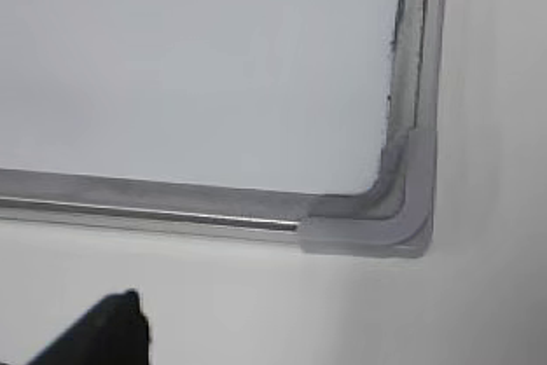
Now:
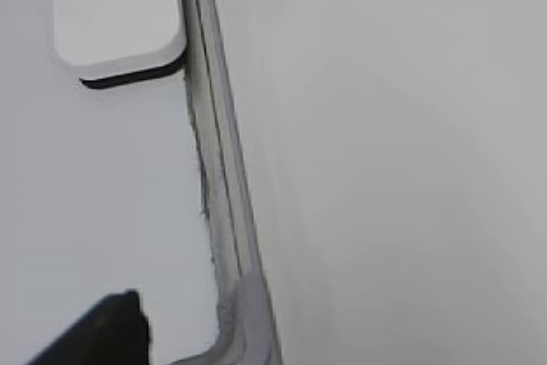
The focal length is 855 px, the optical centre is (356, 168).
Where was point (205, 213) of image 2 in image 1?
[392, 44]
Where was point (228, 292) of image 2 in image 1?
[396, 138]
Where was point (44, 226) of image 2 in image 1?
[224, 6]
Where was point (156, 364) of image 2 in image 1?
[305, 188]
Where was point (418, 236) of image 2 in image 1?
out of view
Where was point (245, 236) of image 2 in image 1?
[429, 83]
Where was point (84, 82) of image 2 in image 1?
out of view
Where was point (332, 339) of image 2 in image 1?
[490, 221]
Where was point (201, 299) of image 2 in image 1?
[366, 136]
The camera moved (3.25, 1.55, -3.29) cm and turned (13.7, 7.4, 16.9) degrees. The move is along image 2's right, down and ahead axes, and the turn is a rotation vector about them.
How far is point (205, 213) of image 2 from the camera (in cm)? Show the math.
Match in image 1: (392, 44)
Lens distortion: small
Without the rotation = (392, 44) rotated by (-13.7, -7.4, -16.9) degrees = (275, 258)
Parallax in x = 275 − 205 = 70 px
Pixels from centre = 275 − 356 = -81 px
Depth = (focal length × move right − pixels from centre × move ahead) / parallax = (855 × 3.25 − (-81) × (-3.29)) / 70 = (2778.75 − 266.49) / 70 = 2512.26 / 70 = 35.9 cm
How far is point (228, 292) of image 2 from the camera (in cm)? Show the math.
Match in image 1: (396, 138)
Lens distortion: small
Without the rotation = (396, 138) rotated by (-13.7, -7.4, -16.9) degrees = (306, 348)
Parallax in x = 306 − 228 = 78 px
Pixels from centre = 306 − 356 = -50 px
Depth = (focal length × move right − pixels from centre × move ahead) / parallax = (855 × 3.25 − (-50) × (-3.29)) / 78 = (2778.75 − 164.5) / 78 = 2614.25 / 78 = 33.5 cm
